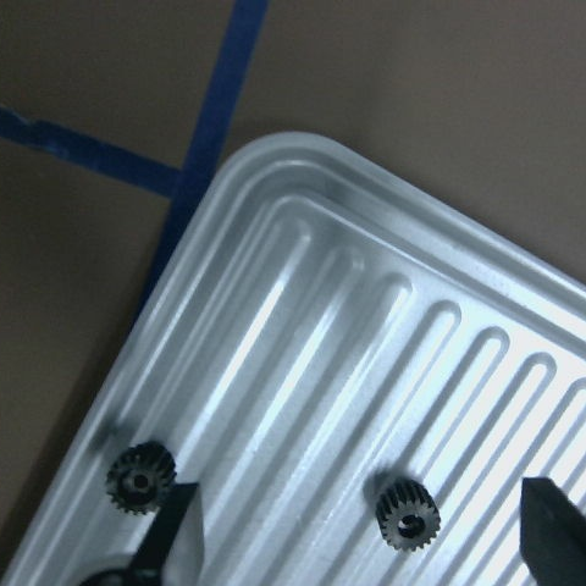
Operator: how much further does the gripper need to advance to be level with the bearing gear at 407,513
Robot: ~3.5 cm
Operator: how much do we shift the wrist sideways to center the fingers on the bearing gear at 407,513
Robot: right: 2.0 cm
Operator: vertical gripper-frame offset to the bearing gear at 407,513?
Robot: down: 2.3 cm
